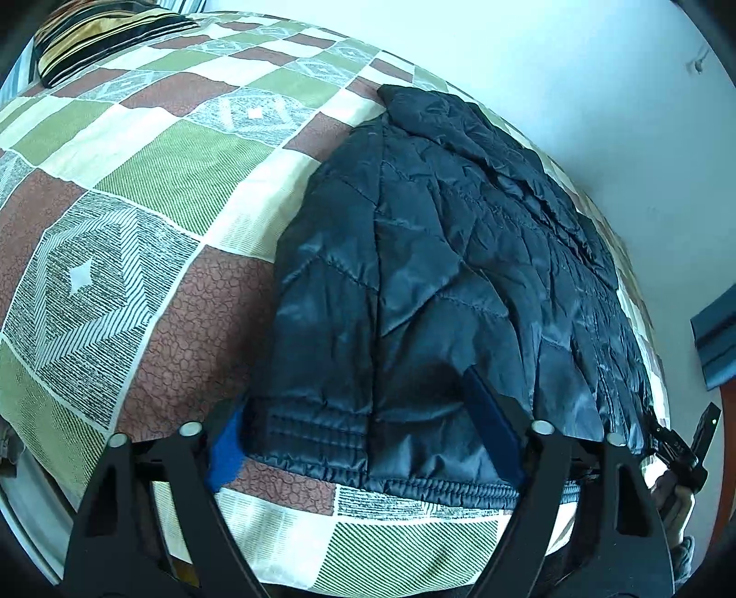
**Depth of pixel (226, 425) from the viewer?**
7.1 cm

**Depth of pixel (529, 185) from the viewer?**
28.9 cm

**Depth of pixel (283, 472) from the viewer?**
9.0 cm

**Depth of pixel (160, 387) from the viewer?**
8.7 cm

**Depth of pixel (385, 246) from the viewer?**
13.6 cm

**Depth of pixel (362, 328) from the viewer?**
11.2 cm

